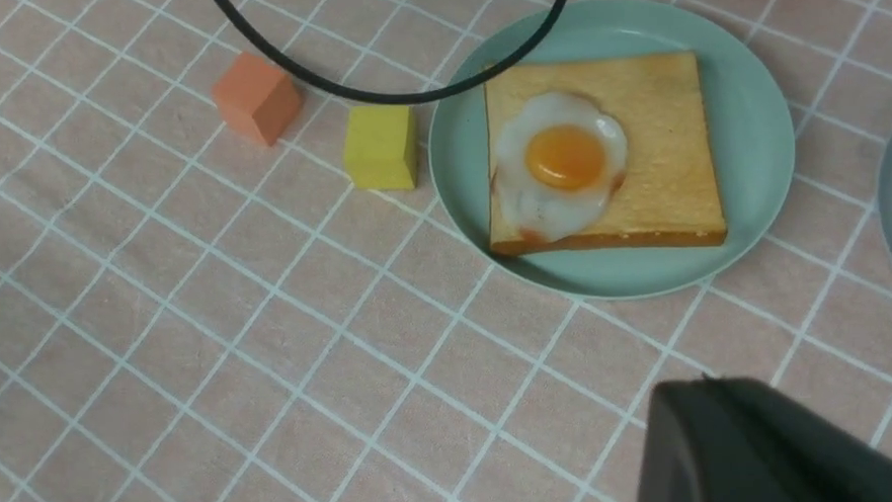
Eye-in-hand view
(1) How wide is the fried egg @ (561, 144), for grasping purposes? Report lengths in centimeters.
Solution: 7.2 cm.
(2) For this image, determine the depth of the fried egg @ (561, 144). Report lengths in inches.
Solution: 19.0 in.
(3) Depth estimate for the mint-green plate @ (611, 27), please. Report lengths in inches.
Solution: 21.2 in.
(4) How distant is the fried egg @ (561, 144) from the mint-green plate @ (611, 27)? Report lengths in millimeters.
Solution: 101 mm.
